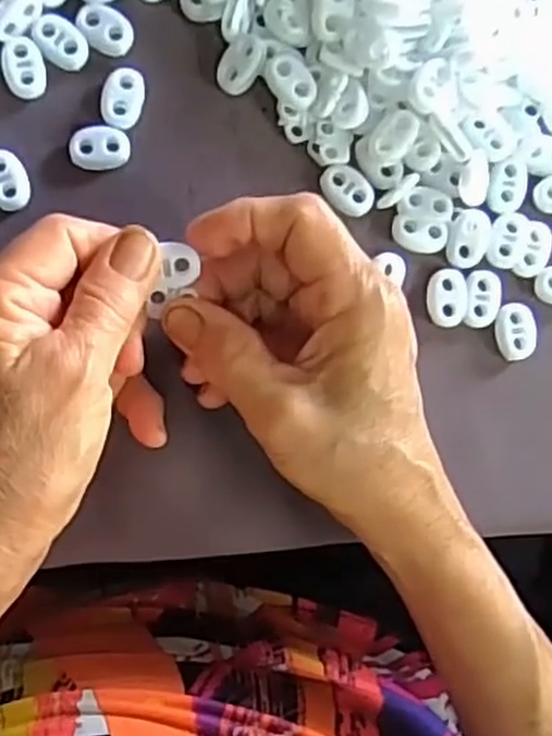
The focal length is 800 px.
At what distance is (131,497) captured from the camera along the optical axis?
299mm

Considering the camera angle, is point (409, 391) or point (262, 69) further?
point (262, 69)

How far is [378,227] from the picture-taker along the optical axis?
33.1 cm

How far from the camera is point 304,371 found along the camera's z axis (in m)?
0.262

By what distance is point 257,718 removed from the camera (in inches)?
11.01

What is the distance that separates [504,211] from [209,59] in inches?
5.16

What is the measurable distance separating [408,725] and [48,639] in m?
0.159

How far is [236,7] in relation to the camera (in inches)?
12.70

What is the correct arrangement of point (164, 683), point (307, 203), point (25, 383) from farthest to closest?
point (164, 683) → point (307, 203) → point (25, 383)

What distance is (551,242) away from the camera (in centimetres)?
33.5

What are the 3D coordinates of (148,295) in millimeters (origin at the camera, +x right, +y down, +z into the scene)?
(-42, -23, 270)

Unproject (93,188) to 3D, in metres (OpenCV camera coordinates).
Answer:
(-0.070, -0.067, 0.316)

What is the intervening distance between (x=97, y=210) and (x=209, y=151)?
0.164ft

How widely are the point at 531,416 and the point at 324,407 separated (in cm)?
11.8

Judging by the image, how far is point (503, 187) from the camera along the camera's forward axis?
0.337 m

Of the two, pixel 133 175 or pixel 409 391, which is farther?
pixel 133 175

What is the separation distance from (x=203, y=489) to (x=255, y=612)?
0.309ft

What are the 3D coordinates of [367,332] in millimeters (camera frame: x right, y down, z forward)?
(28, -10, 255)

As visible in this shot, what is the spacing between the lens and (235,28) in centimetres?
32.3

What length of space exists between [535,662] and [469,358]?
120mm

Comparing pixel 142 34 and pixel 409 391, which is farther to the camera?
pixel 142 34

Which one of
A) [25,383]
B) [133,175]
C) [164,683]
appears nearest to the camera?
[25,383]

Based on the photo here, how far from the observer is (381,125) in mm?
328
